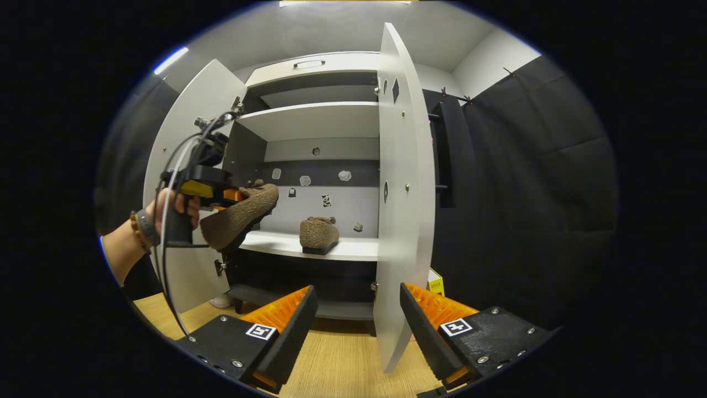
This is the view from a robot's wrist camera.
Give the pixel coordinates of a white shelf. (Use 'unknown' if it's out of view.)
<353, 249>

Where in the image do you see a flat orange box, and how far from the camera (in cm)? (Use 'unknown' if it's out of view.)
unknown

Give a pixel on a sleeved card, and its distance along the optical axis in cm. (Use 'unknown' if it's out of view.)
unknown

